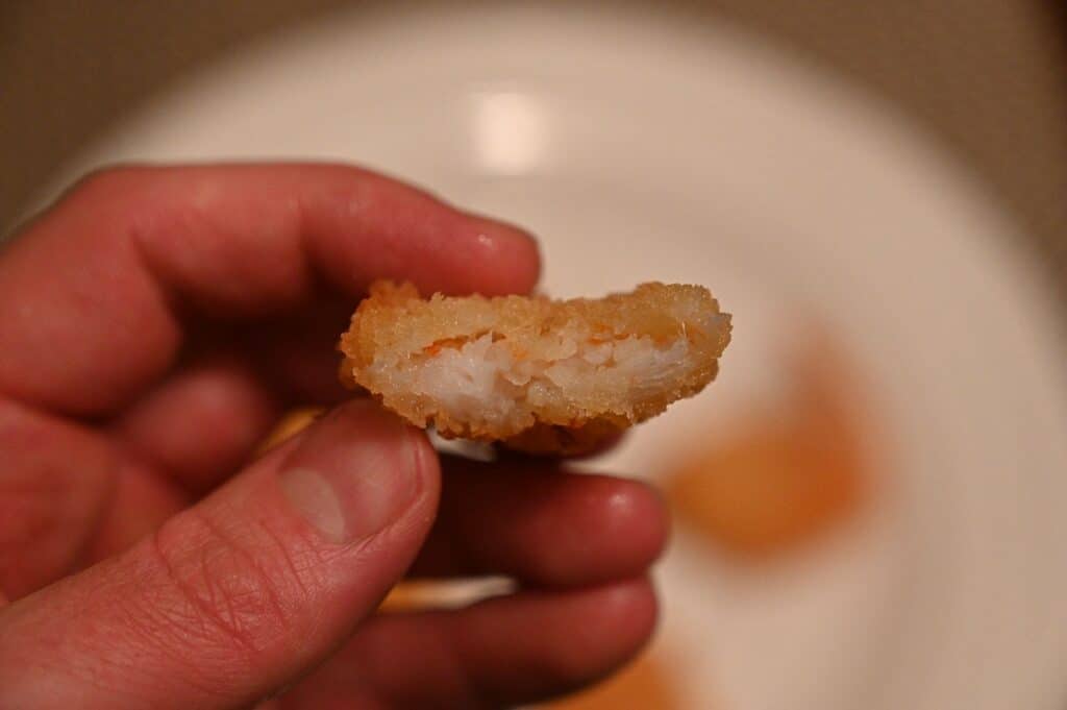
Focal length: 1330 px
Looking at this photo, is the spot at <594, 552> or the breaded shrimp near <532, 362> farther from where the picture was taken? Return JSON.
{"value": "spot at <594, 552>"}

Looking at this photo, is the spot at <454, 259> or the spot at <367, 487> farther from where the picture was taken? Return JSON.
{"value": "spot at <454, 259>"}

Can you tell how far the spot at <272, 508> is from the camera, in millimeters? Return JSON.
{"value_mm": 150}

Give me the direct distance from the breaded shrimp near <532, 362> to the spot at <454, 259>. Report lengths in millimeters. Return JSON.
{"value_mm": 47}

